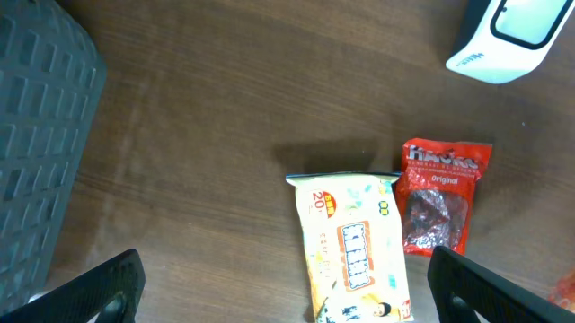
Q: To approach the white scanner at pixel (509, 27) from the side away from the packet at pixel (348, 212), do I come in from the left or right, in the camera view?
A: Right.
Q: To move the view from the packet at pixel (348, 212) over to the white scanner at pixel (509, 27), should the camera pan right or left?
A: Right.
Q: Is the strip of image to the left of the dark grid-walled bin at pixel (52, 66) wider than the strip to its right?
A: No.
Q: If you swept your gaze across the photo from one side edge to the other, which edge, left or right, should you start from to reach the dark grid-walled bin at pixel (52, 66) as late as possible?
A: Right.
